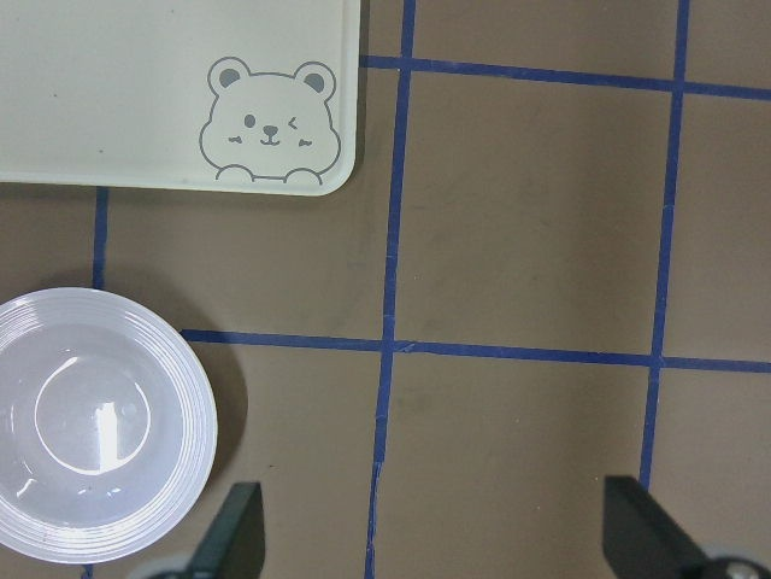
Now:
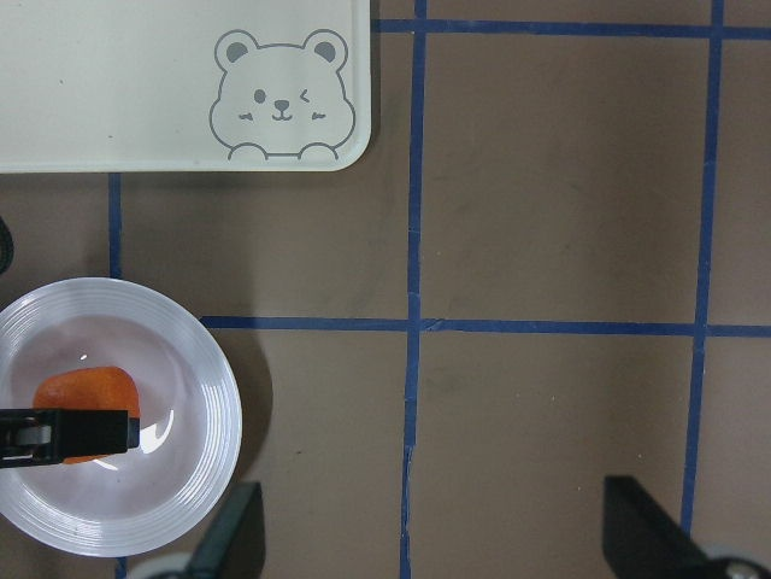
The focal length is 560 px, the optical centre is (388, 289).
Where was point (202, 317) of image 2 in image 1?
[182, 330]
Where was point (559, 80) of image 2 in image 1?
[533, 122]
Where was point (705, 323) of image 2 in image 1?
[660, 355]
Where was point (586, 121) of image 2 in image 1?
[556, 161]
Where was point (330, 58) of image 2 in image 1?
[319, 89]
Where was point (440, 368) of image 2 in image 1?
[411, 388]
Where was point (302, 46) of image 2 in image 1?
[293, 76]
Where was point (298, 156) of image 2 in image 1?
[283, 179]
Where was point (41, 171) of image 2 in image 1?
[30, 181]
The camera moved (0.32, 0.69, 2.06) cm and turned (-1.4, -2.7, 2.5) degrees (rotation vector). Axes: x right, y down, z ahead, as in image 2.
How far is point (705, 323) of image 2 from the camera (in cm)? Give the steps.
Match in image 1: (660, 355)
Lens distortion: small
Corrected for the turn = (660, 355) rotated by (1.4, 2.7, -2.5) degrees = (695, 330)
Parallax in x = 695 − 705 = -10 px
Pixels from centre = 695 − 388 = 307 px
Depth = (focal length × move right − pixels from centre × move ahead) ÷ parallax = (560 × 0.32 − 307 × 2.06) ÷ (-10) = (179.2 − 632.42) ÷ (-10) = -453.22 ÷ (-10) = 45.3 cm
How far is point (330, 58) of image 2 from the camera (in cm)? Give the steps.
Match in image 1: (319, 89)
Lens distortion: small
Corrected for the turn = (319, 89) rotated by (1.4, 2.7, -2.5) degrees = (336, 77)
Parallax in y = 77 − 58 = 19 px
Pixels from centre = 77 − 289 = -212 px
Depth = (focal length × move down − pixels from centre × move ahead) ÷ parallax = (560 × 0.69 − (-212) × 2.06) ÷ 19 = (386.4 − (-436.72)) ÷ 19 = 823.12 ÷ 19 = 43.3 cm
